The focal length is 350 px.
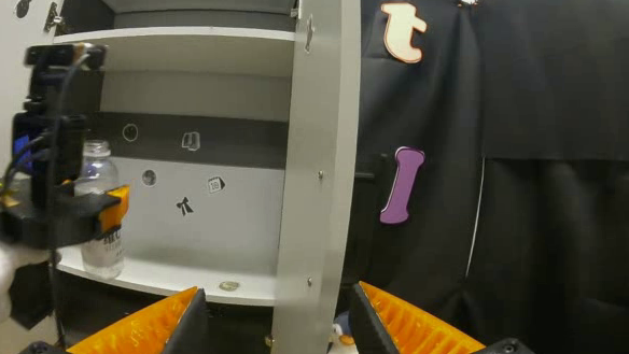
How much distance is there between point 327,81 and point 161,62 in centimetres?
45.7

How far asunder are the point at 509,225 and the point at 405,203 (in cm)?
40.6

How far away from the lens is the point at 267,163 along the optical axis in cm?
70.2

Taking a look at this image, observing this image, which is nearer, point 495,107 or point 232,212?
point 232,212

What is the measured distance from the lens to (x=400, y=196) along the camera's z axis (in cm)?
120.5

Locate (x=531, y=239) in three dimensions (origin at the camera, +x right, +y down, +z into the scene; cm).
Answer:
(75.0, 22.7, 102.9)

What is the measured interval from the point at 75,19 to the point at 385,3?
1069 millimetres

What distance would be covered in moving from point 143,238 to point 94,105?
0.354 meters

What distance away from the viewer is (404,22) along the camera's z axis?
46.84 inches

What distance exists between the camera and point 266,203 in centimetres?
71.1

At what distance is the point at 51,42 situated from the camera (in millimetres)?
427

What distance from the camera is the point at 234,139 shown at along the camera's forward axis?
0.693 m

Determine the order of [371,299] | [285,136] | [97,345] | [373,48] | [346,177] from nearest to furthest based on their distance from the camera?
[97,345]
[371,299]
[346,177]
[285,136]
[373,48]

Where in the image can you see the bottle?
(99, 169)

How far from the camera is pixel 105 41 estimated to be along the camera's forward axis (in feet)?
1.364

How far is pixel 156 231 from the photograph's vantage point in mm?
705

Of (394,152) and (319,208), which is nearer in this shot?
(319,208)

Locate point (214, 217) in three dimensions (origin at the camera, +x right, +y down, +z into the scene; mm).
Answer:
(-204, 95, 709)
